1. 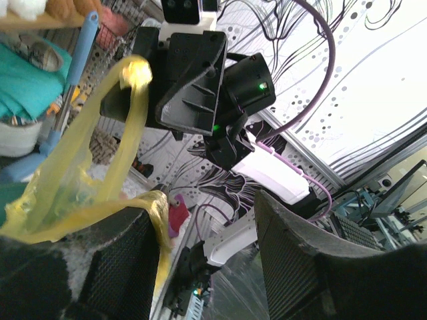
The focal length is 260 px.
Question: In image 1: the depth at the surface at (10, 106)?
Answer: around 439 millimetres

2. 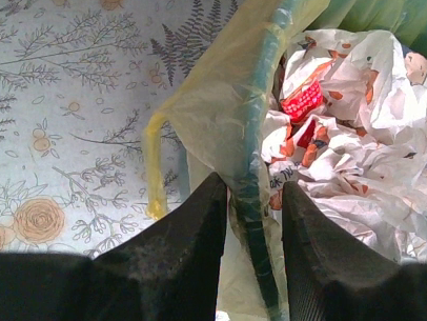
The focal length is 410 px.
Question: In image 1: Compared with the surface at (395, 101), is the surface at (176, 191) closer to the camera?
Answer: no

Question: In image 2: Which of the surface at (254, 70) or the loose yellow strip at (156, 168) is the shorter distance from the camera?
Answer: the surface at (254, 70)

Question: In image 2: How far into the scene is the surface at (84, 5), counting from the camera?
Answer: around 383 millimetres

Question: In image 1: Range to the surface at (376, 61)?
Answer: around 691 millimetres

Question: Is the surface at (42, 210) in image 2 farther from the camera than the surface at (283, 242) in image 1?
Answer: yes

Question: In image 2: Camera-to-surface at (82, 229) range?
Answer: around 380 millimetres

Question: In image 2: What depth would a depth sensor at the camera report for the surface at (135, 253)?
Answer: around 81 millimetres

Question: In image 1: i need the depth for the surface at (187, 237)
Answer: around 877 millimetres

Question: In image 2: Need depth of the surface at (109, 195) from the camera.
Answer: around 386 millimetres

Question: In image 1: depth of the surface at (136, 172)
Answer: around 918 millimetres

